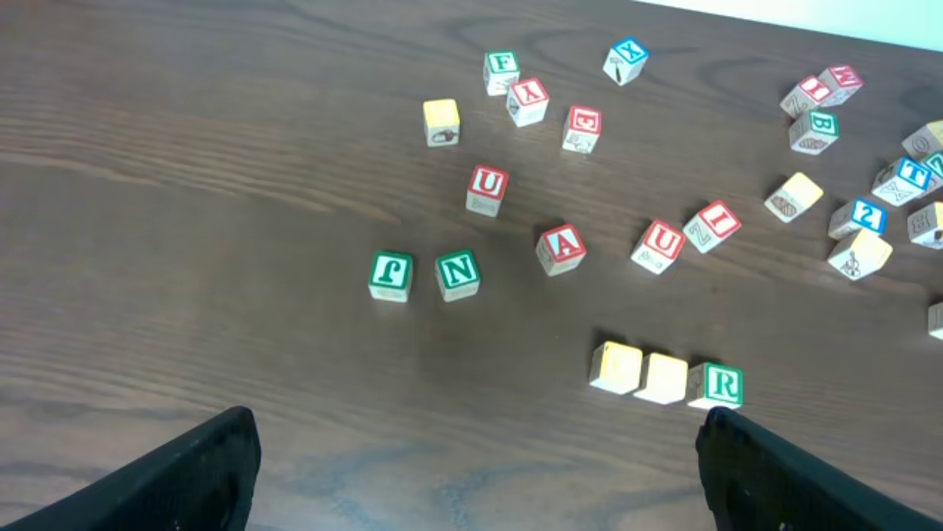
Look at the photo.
**Question:** If the right half of the photo were blacked out, could you still see the green cube at (715, 381)?
**Answer:** No.

**Question:** To bring the green cube at (715, 381) into the middle of the view after focusing on the green-lettered cube at (391, 273), should I tell the operator to pan left or right?
**Answer:** Right.

